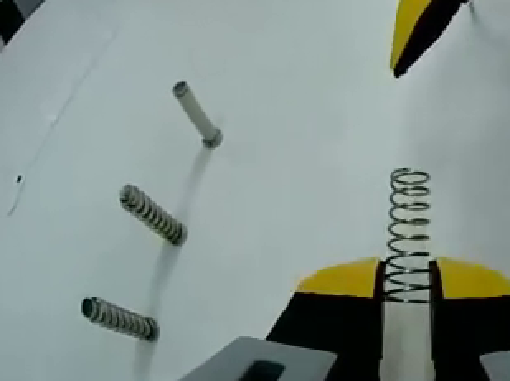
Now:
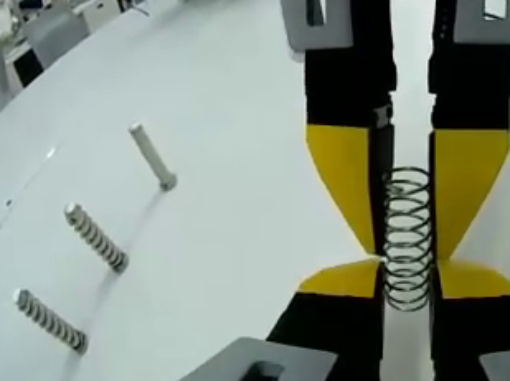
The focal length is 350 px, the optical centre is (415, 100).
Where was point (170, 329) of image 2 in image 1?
[257, 296]
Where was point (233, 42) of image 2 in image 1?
out of view
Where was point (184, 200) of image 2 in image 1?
[236, 155]
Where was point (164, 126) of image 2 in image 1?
[194, 72]
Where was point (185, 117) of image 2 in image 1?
[212, 61]
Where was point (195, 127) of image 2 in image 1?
[227, 73]
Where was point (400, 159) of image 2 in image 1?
[455, 106]
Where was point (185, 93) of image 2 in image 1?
[204, 33]
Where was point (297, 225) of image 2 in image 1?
[370, 174]
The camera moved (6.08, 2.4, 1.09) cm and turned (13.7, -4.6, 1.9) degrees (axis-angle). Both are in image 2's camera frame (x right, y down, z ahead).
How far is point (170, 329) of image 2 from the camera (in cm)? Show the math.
Same point in image 1: (257, 296)
Lens distortion: too large to triangulate
Depth ~ 12.5 cm
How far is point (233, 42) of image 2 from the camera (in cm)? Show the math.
Same point in image 1: out of view, so can't triangulate
Depth ~ 44.9 cm
